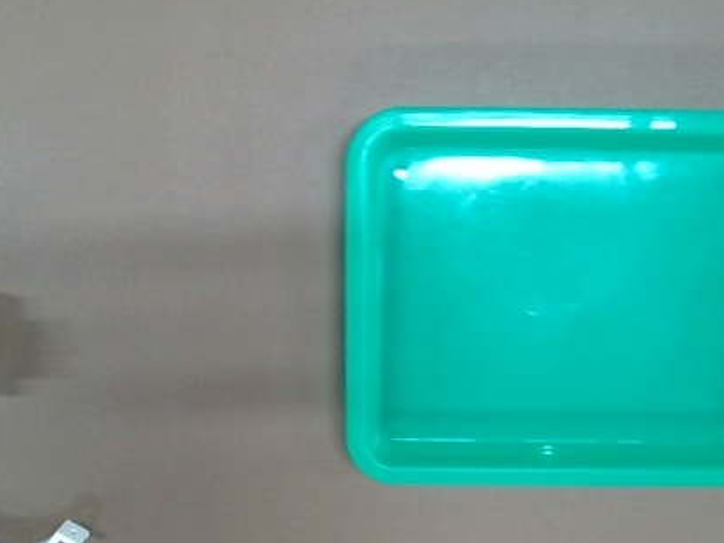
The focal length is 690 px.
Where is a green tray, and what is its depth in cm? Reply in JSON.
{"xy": [588, 290], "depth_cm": 50.0}
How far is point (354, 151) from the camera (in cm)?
44.8
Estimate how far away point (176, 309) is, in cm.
50.5
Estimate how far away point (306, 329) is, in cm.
50.9
